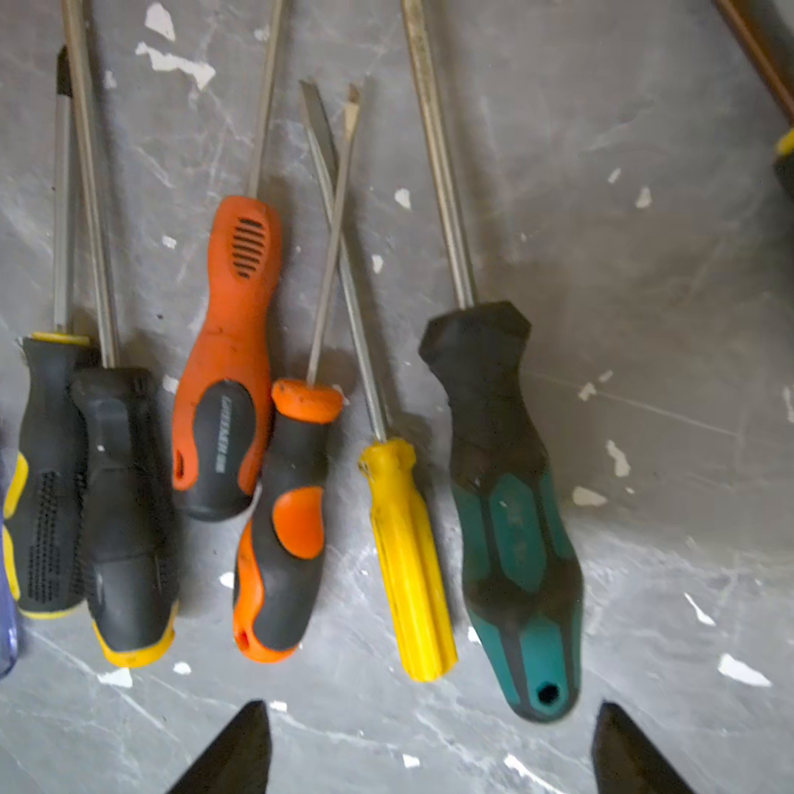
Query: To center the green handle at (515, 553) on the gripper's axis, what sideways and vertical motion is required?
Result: right 0.026 metres and up 0.007 metres
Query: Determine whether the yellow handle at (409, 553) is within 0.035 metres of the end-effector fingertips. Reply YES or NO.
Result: NO
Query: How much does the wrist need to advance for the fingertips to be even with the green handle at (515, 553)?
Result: 0.041 metres
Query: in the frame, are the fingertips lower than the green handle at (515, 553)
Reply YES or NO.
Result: YES
